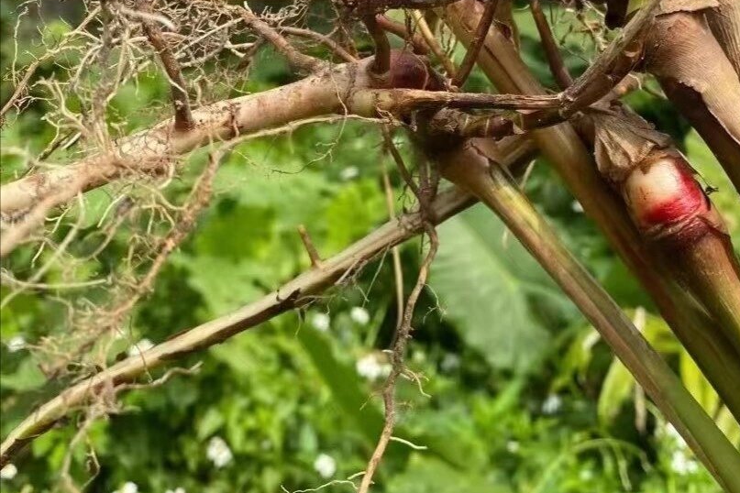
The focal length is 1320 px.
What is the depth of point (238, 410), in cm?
112.3
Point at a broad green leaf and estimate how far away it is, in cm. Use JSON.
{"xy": [491, 291], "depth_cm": 133.6}
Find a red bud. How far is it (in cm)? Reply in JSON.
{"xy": [664, 193], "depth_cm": 48.1}
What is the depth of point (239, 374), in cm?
114.9
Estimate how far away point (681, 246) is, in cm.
48.5
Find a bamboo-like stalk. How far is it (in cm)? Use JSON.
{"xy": [663, 290], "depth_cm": 50.5}
